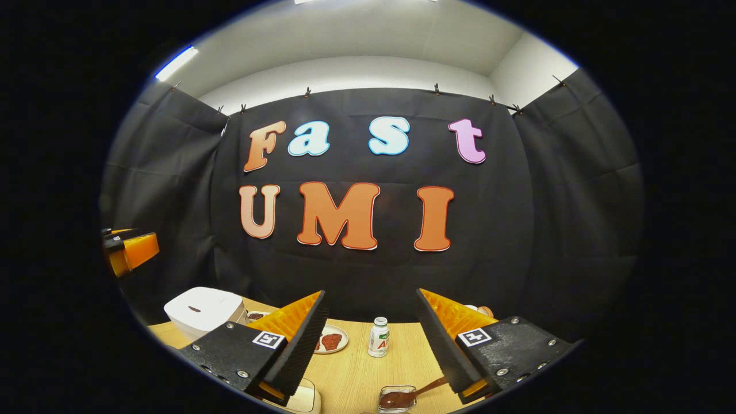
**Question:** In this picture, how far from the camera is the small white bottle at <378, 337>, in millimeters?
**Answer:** 396 millimeters

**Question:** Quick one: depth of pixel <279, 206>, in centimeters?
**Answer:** 78.6 centimeters

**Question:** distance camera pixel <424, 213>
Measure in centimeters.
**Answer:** 74.2 centimeters

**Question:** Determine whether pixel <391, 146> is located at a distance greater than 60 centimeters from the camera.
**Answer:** Yes

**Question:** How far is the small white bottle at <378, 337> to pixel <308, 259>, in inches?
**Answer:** 19.4 inches

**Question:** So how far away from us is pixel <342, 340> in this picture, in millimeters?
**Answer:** 490 millimeters

